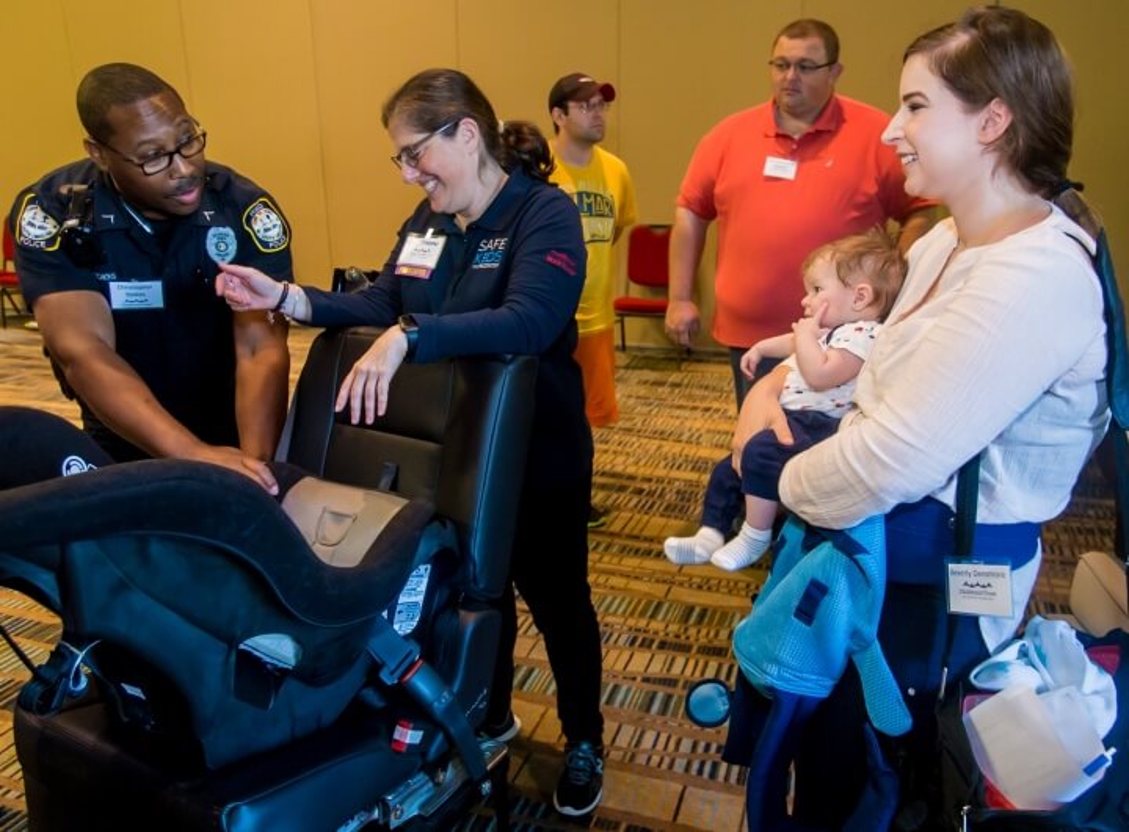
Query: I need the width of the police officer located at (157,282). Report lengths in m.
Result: Maybe 0.503 meters.
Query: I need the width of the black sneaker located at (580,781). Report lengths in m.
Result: Maybe 0.086 meters.
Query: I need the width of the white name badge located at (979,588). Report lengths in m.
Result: Maybe 0.096 meters.
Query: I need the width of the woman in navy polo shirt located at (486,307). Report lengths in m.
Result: Maybe 0.443 meters.
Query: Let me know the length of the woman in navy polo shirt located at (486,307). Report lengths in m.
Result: About 1.372 meters, I think.
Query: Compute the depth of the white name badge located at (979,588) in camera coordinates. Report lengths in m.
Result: 1.712 meters or so.
